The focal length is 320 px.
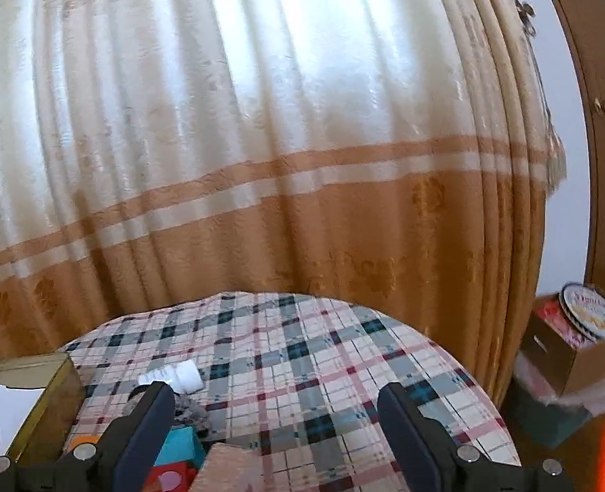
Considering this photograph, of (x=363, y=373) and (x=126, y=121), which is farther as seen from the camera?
(x=126, y=121)

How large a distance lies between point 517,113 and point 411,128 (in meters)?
0.235

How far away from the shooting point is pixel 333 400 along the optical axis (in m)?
0.233

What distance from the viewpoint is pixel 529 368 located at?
0.666 metres

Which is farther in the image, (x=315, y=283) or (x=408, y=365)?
(x=315, y=283)

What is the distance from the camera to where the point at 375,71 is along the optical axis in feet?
1.701

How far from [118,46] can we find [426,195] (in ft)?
2.090

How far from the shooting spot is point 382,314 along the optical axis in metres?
0.340

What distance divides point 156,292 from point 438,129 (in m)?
0.601

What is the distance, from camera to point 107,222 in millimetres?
476

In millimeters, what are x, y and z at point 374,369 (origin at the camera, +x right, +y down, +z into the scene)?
(63, 103, 255)

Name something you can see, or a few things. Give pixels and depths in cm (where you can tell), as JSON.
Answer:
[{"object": "teal cube", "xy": [179, 445], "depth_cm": 17.0}, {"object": "round table", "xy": [350, 411], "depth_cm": 21.7}, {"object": "white bottle", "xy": [174, 377]}, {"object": "red cube", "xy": [166, 490], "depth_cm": 13.4}]

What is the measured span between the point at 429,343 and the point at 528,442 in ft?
2.465

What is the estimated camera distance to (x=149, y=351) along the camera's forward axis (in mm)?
354

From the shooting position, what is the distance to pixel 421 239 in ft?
2.146

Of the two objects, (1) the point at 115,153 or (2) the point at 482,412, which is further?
(1) the point at 115,153

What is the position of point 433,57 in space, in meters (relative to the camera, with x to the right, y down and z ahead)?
(0.251, -0.366, 0.504)

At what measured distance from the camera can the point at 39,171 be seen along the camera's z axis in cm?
48.0
